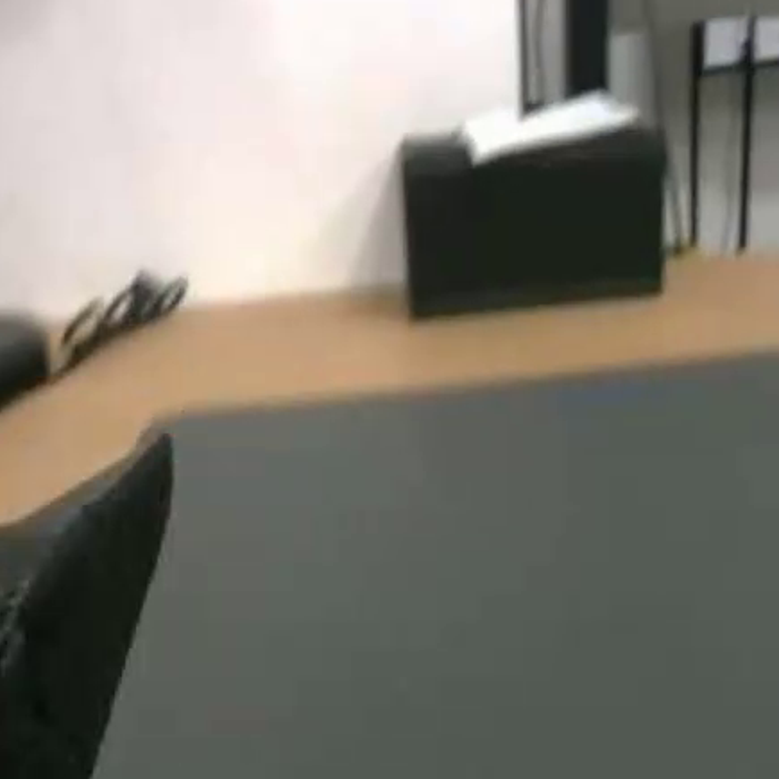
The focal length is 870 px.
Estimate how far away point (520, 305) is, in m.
0.68
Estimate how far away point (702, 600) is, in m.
0.32
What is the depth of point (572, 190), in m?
0.66
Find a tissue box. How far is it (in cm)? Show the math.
Position in the image: (538, 212)
Edge pixels: (401, 215), (663, 186)
Size in pixels = sqrt((663 - 401)^2 + (215 - 186)^2) = 264 px
Physical size ≈ 20.0 cm
Distance = focal length * physical size / size in pixels = 870 * 20.0 / 264 = 65.9 cm
